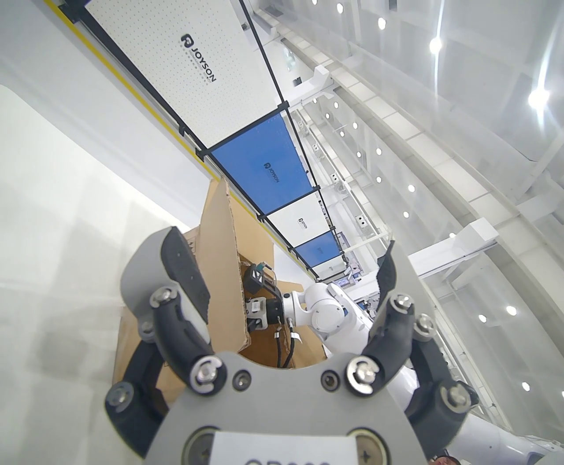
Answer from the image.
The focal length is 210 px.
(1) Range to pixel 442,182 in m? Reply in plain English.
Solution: It's 7.25 metres away.
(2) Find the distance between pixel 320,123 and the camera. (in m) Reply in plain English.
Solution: The camera is 11.09 metres from pixel 320,123.
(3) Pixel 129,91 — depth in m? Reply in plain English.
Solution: Roughly 1.64 metres from the viewpoint.
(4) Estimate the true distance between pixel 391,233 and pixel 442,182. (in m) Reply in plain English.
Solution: Estimated: 2.70 metres.
